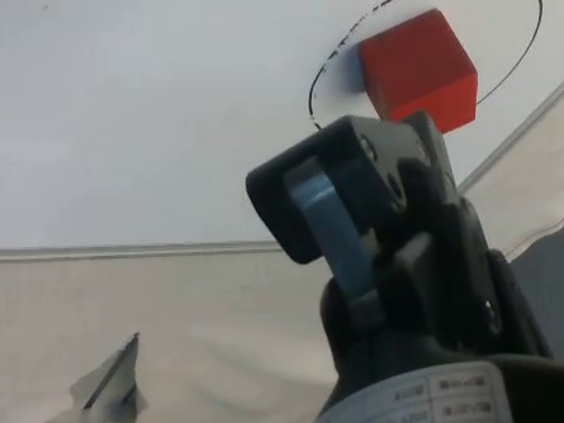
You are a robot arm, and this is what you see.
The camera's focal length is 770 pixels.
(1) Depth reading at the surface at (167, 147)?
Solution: ~46.1 cm.
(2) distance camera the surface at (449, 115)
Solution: ~43.5 cm.
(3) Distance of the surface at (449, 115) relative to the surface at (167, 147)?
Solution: ~16.4 cm.
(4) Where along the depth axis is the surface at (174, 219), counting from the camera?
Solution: ~53.3 cm.
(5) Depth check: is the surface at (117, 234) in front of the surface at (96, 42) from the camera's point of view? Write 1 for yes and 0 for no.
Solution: 0
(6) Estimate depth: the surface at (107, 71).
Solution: ~39.2 cm.
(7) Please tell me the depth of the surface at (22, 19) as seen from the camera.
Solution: ~34.8 cm.
